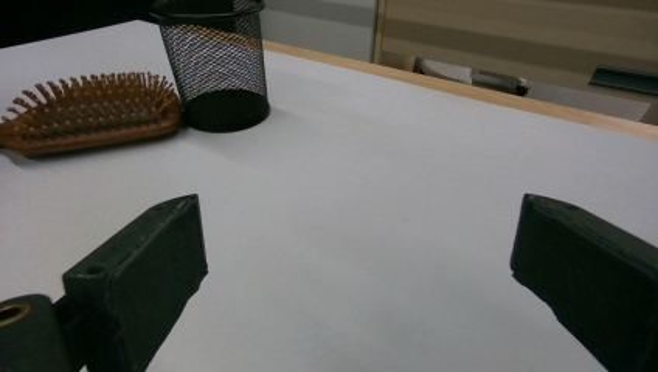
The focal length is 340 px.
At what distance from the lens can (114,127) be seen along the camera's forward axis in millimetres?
274

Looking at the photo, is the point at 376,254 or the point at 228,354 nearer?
the point at 228,354

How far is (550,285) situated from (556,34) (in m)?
1.374

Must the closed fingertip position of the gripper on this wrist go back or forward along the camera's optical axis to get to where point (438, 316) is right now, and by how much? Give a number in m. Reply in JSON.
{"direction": "forward", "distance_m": 0.055}

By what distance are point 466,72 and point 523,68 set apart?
0.614m

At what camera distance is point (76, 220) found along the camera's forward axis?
0.694 feet

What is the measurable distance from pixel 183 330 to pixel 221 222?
73mm

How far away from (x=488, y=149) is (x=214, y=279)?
0.244 m

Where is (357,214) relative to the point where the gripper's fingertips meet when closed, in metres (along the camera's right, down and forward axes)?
(0.011, 0.010, 0.112)

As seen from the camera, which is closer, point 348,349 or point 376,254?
point 348,349

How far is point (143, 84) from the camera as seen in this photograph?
0.308 metres

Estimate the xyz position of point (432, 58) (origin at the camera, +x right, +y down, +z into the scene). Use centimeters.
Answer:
(43.1, -52.9, 138.0)

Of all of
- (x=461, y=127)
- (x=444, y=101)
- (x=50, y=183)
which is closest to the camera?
(x=50, y=183)

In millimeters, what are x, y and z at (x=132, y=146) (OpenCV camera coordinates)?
(-164, -34, 281)

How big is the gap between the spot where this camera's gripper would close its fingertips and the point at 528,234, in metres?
0.050

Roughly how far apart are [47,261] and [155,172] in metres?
0.089

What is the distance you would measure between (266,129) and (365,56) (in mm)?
1288

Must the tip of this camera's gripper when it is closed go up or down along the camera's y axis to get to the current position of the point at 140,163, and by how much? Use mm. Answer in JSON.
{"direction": "up", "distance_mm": 26}

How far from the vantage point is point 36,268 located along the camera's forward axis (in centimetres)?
18.2

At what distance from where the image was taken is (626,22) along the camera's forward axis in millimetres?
1021

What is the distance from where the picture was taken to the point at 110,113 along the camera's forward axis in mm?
275

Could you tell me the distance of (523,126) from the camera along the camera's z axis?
1.073 ft

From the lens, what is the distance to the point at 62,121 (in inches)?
10.45

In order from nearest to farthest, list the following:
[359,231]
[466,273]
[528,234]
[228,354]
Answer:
1. [528,234]
2. [228,354]
3. [466,273]
4. [359,231]

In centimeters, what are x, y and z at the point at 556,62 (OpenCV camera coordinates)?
(80.2, -43.5, 117.0)

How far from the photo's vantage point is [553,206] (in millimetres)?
84

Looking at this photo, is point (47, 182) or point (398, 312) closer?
point (398, 312)
